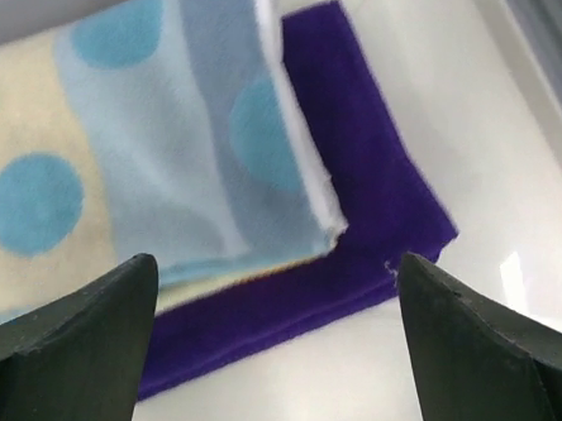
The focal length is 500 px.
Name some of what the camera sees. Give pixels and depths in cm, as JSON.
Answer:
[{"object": "dotted towel", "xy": [75, 182], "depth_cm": 21.9}, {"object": "purple towel", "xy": [366, 182], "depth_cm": 23.5}, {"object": "white tray", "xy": [491, 143], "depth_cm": 25.6}]

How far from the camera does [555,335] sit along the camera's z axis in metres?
0.088

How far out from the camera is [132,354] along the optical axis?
12.3cm

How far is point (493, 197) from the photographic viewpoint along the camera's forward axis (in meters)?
0.256

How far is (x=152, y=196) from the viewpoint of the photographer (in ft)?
0.699

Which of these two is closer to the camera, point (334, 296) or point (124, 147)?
point (124, 147)

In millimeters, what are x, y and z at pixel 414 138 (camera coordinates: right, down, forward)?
(71, -38, 260)

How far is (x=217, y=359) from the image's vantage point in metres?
0.253

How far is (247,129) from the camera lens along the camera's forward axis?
0.203 meters

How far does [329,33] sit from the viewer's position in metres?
0.241

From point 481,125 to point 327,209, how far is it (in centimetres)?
10.5

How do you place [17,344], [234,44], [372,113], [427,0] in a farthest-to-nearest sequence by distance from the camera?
1. [427,0]
2. [372,113]
3. [234,44]
4. [17,344]

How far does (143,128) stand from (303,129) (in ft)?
0.224

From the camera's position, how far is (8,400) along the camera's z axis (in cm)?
6.9

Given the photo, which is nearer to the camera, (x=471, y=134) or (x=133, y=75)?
(x=133, y=75)

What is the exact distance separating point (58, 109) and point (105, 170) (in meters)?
0.036

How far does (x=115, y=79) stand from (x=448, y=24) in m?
0.173

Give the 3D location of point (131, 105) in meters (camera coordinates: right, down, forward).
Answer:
(-0.064, -0.045, 0.213)
